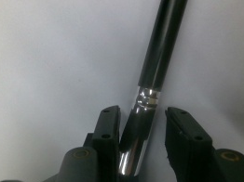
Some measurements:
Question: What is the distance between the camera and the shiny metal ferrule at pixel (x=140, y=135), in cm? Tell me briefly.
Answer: From the lens, the shiny metal ferrule at pixel (x=140, y=135) is about 8.8cm away.

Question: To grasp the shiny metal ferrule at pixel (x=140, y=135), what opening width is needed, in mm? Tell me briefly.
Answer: Measured across, the shiny metal ferrule at pixel (x=140, y=135) comes to 11mm.

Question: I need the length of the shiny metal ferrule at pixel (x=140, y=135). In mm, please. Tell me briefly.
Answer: The length of the shiny metal ferrule at pixel (x=140, y=135) is about 39mm.

